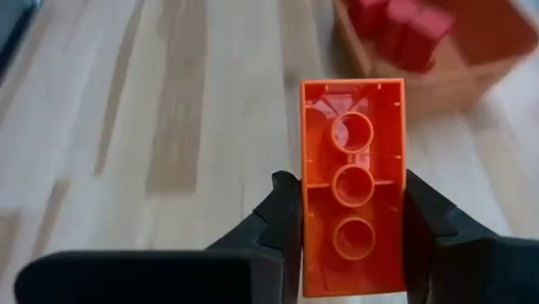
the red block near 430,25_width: 1.2 inches.
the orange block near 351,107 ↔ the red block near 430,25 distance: 9.1 inches.
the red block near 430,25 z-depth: 11.1 inches.
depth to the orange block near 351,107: 3.8 inches.
